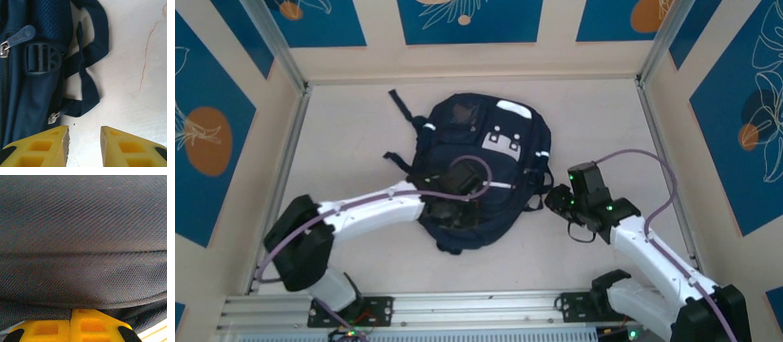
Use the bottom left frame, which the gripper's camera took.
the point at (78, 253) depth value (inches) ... 2.5
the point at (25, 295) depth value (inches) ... 2.7
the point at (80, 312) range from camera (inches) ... 3.1
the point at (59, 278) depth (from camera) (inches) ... 2.6
